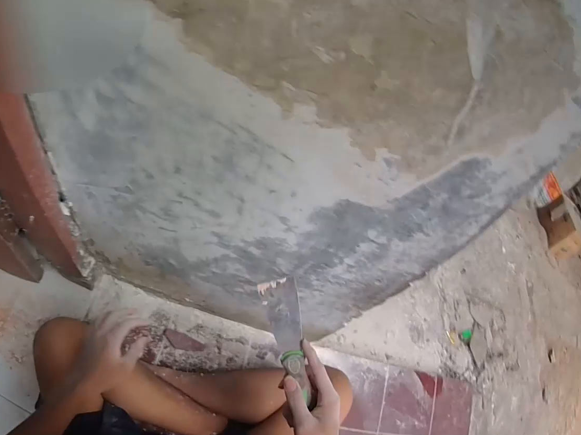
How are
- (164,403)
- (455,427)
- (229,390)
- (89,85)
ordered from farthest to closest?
(455,427) > (229,390) > (164,403) > (89,85)

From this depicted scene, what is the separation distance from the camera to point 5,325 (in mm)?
503

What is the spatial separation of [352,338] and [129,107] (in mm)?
803

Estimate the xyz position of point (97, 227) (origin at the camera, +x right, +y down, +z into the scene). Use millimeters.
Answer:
(-345, 12, 504)

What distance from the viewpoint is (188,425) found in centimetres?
50.5

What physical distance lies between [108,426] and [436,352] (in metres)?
0.959

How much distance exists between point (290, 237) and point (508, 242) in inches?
60.47

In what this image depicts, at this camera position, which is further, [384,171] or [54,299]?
[54,299]

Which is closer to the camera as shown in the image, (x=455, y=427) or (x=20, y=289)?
(x=20, y=289)

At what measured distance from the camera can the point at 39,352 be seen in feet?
1.260

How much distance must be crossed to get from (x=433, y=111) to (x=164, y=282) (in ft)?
1.939

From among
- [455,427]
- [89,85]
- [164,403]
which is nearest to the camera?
[89,85]

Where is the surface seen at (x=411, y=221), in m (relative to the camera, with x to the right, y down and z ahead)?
(0.140, 0.001, 0.351)

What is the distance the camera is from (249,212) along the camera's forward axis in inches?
15.61

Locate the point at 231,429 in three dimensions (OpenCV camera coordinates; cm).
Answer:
(-9.8, 42.1, 53.3)

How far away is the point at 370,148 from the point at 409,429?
82.6cm

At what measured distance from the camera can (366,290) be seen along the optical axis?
0.490 metres

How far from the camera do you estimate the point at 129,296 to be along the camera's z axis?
69.2 centimetres

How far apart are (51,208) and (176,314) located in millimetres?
419

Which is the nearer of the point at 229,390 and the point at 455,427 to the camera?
the point at 229,390

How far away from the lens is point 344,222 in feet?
1.240

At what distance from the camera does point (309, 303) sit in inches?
22.33

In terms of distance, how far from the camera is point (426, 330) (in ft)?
3.134
